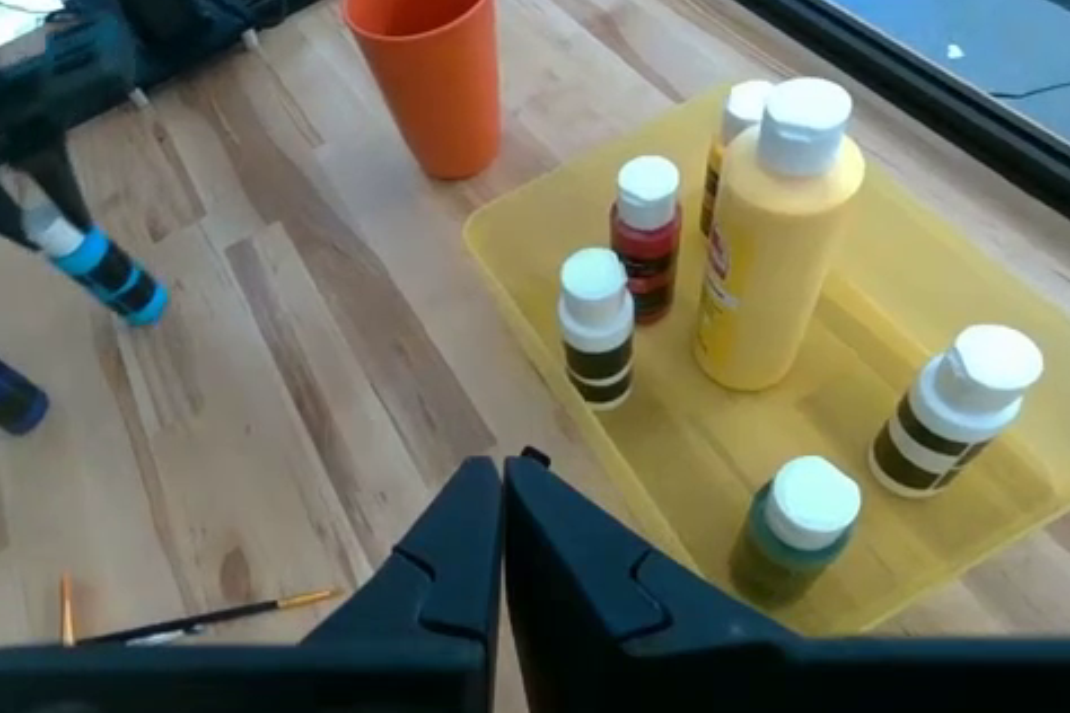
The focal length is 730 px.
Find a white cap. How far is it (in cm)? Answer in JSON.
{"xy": [809, 104], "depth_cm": 24.5}
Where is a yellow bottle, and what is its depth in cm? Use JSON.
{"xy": [793, 172], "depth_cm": 25.7}
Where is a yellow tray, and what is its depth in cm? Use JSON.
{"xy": [691, 445], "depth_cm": 36.4}
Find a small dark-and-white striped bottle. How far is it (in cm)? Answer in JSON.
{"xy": [958, 409], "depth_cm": 26.7}
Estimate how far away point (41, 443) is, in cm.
45.1
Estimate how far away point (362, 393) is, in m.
0.420
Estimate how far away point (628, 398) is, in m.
0.384
